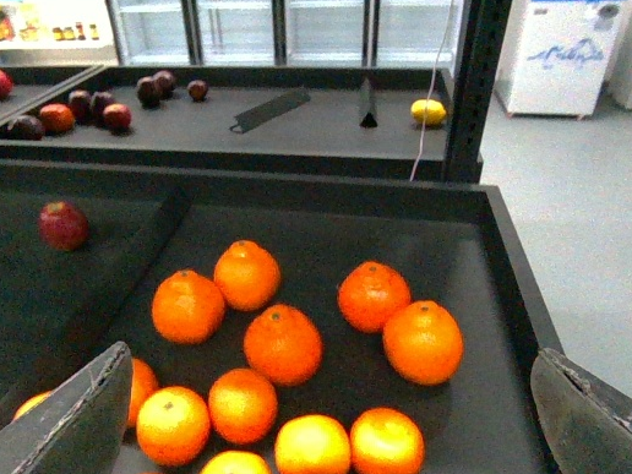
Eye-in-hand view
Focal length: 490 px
How far from the camera would you say the red apple at pixel (x=64, y=224) is, in mm? Answer in JSON. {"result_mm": 854}
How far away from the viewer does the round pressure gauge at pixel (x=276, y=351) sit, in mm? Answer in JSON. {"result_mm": null}
